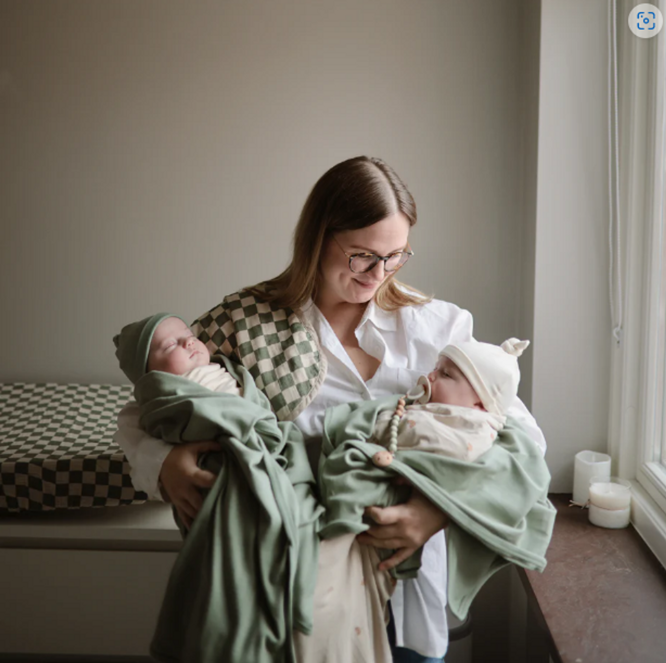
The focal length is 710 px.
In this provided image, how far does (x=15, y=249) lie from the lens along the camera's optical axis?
2803mm

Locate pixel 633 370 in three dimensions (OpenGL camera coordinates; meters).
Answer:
(0.90, -0.12, -2.12)

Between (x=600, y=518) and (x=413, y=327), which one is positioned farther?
(x=600, y=518)

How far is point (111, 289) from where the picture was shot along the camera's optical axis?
2.79 m

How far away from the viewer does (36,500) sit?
80.2 inches

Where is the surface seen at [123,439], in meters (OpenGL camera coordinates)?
(-0.45, -0.23, -1.50)

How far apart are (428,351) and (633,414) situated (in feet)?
2.89

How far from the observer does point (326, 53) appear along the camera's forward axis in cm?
258

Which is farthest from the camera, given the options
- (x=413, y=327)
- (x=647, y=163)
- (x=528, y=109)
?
(x=528, y=109)

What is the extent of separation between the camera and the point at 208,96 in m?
2.64

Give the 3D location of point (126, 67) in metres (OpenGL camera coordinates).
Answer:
(-0.78, 0.99, -2.65)

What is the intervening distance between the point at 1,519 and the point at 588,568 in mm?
1661

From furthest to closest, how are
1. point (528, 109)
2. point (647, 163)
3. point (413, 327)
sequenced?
point (528, 109)
point (647, 163)
point (413, 327)

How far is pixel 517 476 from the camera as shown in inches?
54.4

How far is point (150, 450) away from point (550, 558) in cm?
117

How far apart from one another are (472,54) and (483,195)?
0.50 meters

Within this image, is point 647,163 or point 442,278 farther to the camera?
point 442,278

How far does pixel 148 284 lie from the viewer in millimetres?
2779

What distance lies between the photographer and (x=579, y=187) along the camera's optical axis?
2.15 meters

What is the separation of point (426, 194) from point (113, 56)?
4.21ft

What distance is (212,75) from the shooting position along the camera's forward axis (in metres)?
2.62

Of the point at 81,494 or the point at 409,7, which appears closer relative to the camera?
the point at 81,494

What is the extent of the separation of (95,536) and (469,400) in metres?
1.21
